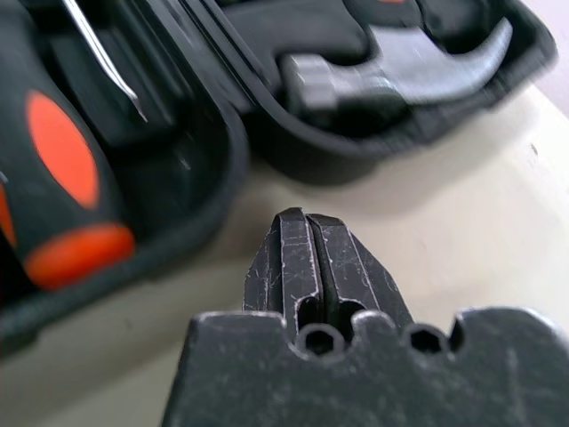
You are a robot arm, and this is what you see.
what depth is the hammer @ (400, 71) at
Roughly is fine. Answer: ~12 cm.
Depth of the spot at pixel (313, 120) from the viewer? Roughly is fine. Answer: ~11 cm.
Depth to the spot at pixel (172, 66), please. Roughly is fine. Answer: ~10 cm.
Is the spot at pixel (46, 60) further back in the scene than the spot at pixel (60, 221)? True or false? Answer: True.
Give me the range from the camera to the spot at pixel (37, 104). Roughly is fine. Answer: ~8 cm.
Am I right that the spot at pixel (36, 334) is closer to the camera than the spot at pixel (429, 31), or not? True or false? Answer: True.
